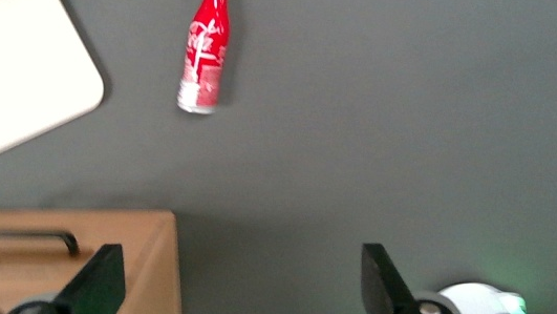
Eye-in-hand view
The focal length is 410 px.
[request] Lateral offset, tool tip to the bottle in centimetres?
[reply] 6.0cm left.
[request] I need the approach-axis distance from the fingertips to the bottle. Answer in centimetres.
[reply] 36.6cm.
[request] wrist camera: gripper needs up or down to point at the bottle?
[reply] Up.
